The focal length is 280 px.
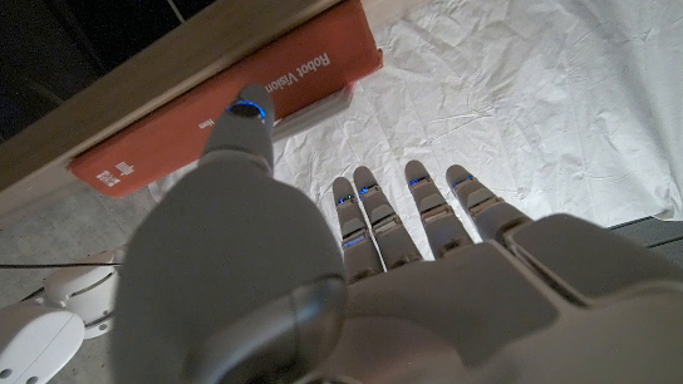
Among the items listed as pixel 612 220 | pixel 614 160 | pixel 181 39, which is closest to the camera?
pixel 181 39

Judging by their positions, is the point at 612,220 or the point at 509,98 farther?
the point at 612,220

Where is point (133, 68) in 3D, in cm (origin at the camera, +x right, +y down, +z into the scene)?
(-11.9, -6.5, 16.8)

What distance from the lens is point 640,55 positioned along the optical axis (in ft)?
2.322

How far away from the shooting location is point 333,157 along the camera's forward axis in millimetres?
962

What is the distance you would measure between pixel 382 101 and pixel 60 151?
77.6cm

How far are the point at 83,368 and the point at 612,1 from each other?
1.607 meters

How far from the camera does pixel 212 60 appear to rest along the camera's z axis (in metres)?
0.161

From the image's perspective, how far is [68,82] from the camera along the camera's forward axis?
2.946 feet

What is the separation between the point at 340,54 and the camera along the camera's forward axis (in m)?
0.168

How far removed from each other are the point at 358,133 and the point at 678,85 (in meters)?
0.898

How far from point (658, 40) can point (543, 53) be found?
28.2 centimetres

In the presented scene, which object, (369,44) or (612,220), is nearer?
(369,44)

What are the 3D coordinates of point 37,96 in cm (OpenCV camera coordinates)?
(-94.8, -27.6, 92.9)

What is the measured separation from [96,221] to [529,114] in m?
1.342

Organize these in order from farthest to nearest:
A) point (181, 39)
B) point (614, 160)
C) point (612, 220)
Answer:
point (612, 220)
point (614, 160)
point (181, 39)

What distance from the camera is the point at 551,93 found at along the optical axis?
775mm

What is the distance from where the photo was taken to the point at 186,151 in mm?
209

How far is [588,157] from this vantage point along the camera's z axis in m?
0.825

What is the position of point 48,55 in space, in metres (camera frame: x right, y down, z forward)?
(-0.860, -0.369, 0.874)

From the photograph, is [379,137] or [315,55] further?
[379,137]

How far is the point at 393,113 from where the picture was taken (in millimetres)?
874

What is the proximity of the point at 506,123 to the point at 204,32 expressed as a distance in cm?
89.5
